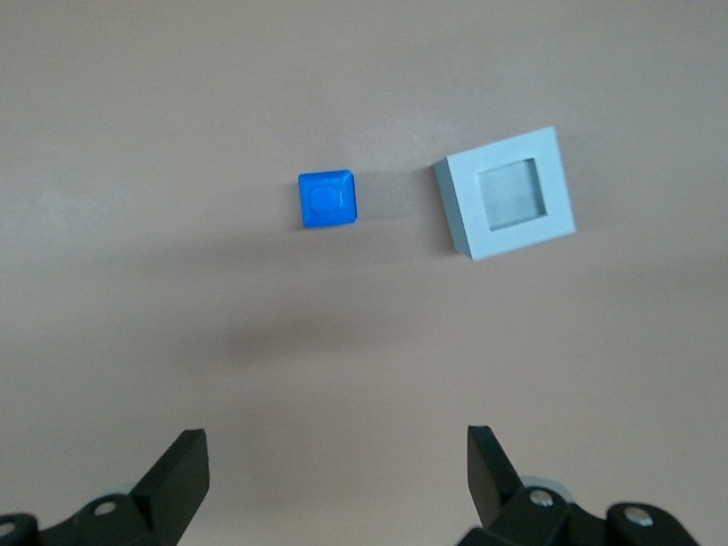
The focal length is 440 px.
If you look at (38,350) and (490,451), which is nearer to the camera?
(490,451)

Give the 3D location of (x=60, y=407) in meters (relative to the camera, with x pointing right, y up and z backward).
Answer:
(-0.335, -0.146, -0.471)

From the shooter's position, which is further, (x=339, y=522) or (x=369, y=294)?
(x=339, y=522)

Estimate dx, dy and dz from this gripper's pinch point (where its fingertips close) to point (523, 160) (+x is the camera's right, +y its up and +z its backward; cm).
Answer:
(13.7, 14.6, -20.4)

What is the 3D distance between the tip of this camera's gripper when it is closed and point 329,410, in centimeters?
33.0

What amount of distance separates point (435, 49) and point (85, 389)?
0.503 m

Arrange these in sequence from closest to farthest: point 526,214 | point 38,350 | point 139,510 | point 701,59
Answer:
point 139,510 → point 526,214 → point 701,59 → point 38,350

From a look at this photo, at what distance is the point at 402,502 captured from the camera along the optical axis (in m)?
0.484

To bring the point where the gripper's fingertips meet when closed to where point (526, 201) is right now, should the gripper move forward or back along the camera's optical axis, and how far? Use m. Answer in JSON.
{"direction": "forward", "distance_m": 0.216}

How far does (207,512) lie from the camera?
0.483 meters

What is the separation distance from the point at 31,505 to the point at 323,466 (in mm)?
331

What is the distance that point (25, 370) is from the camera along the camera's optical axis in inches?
18.31

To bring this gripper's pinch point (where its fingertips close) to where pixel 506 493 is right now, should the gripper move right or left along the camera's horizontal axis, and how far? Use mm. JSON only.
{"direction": "right", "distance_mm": 42}

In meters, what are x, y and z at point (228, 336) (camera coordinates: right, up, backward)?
(-0.148, -0.066, -0.459)

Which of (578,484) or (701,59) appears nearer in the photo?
(701,59)

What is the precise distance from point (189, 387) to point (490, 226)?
0.350 metres

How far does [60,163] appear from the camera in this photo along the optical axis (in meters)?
0.433

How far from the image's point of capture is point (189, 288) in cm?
45.2

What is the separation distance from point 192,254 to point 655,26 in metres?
0.502

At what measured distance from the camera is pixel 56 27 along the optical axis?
41.4 cm

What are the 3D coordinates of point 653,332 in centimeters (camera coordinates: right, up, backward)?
(29.8, -6.2, -45.5)

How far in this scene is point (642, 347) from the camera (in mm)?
458

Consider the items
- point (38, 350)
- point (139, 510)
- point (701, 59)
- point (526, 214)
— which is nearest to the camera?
point (139, 510)

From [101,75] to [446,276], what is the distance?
0.392 metres

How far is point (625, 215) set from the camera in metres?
0.439

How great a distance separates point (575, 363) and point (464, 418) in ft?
0.427

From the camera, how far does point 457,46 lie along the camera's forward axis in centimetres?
41.6
